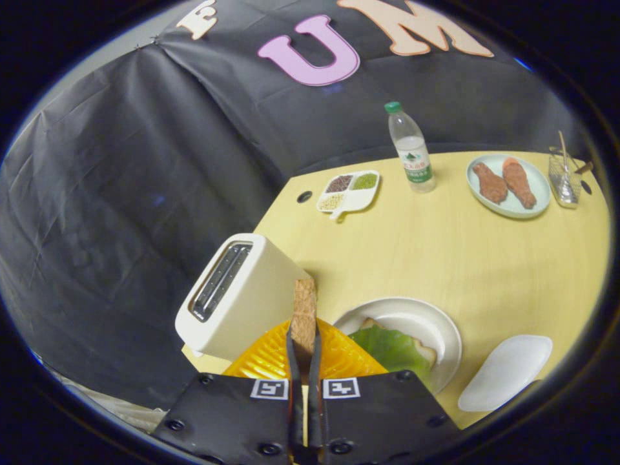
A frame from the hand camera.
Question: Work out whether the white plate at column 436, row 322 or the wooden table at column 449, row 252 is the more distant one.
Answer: Measured from the camera, the farther of the white plate at column 436, row 322 and the wooden table at column 449, row 252 is the wooden table.

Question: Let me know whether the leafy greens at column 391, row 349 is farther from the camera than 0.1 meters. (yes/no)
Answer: Yes.

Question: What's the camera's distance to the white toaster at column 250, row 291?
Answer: The camera is separated from the white toaster at column 250, row 291 by 0.261 meters.

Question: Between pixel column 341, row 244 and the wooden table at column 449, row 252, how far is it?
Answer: Measured point to point, the wooden table at column 449, row 252 and pixel column 341, row 244 are 0.217 meters apart.

